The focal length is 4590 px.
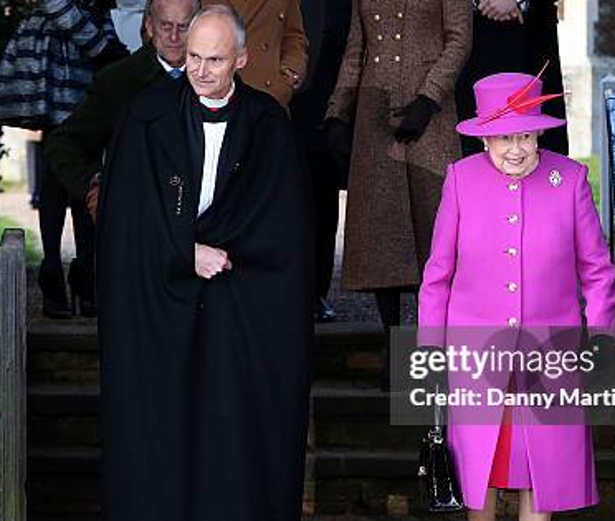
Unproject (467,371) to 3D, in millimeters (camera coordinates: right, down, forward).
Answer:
(500, 347, 14402)

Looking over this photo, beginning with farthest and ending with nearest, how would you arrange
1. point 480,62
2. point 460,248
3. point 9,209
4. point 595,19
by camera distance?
point 595,19 > point 9,209 > point 480,62 > point 460,248

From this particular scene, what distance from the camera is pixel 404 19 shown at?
1709 centimetres

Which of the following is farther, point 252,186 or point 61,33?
point 61,33

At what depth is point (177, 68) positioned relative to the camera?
1632 centimetres

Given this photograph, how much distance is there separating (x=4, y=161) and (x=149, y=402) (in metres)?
48.7

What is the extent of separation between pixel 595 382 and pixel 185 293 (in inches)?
64.9

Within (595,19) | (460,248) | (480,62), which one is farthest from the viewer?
(595,19)

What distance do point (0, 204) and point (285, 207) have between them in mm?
33635

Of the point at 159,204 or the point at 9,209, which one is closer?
the point at 159,204

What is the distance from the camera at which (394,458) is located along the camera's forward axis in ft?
55.3

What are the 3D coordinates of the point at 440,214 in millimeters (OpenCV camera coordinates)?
(426, -148, 14688)

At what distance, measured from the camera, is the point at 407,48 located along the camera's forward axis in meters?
17.1

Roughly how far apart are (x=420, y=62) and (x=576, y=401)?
2.89m

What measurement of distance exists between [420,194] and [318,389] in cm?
104

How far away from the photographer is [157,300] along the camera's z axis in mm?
14563

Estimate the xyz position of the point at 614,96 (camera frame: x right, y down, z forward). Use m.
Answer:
(1.44, -0.77, 21.50)

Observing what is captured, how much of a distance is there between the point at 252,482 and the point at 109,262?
2.76 feet

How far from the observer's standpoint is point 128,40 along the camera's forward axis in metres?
19.6

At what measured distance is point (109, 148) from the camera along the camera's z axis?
14.9 m

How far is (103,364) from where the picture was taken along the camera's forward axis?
48.0 feet

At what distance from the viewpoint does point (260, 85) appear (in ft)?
57.8
